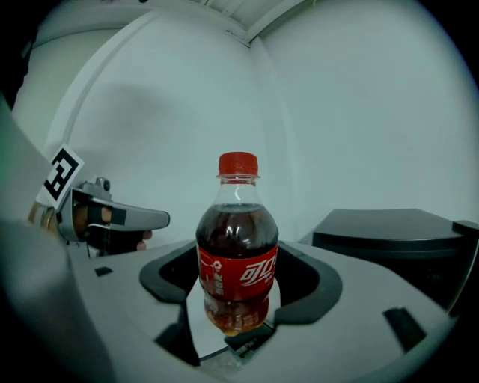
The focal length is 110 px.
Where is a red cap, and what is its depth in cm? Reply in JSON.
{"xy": [233, 162], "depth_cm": 7.1}
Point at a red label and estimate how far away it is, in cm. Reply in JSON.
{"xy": [230, 280], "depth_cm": 5.5}
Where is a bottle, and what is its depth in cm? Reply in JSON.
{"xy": [236, 232], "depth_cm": 5.9}
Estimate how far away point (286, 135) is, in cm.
55.9
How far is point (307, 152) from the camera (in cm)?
51.1
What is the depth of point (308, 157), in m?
0.507
